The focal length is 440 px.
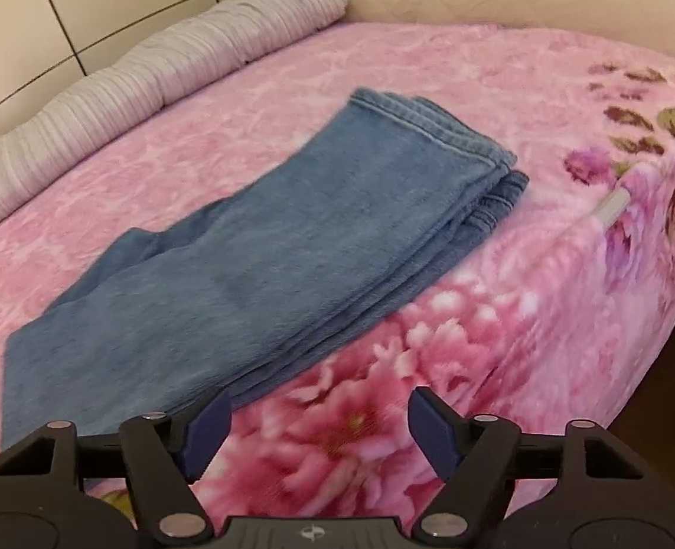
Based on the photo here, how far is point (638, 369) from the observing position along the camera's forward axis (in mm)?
429

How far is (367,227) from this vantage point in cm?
31.5

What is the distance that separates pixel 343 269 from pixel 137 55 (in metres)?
1.073

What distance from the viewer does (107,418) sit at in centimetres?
26.2

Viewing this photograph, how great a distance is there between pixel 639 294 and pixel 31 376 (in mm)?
579

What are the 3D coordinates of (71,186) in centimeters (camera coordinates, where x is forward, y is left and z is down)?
(76.7, 53.5, -18.6)

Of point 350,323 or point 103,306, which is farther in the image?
point 103,306

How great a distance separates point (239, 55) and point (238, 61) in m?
0.016

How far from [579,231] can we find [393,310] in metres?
0.155

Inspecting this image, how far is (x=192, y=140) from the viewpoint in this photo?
71.6 centimetres

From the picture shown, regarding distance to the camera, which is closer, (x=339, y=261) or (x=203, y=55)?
(x=339, y=261)

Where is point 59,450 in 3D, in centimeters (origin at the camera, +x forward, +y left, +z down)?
(7.0, 5.5, 3.4)

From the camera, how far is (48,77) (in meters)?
1.702

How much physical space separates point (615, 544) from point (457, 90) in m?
0.594

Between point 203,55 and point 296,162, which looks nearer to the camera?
point 296,162

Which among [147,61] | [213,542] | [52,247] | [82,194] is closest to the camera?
[213,542]

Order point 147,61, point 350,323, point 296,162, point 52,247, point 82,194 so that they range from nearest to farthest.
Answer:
point 350,323, point 296,162, point 52,247, point 82,194, point 147,61

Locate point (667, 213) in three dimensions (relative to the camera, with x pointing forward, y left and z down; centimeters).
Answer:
(35.3, -33.5, -6.6)

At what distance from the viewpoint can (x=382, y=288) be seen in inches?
11.22

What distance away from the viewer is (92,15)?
1696mm

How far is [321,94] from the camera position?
0.696 metres

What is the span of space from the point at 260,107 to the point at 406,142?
473mm

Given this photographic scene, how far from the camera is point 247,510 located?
0.211 meters
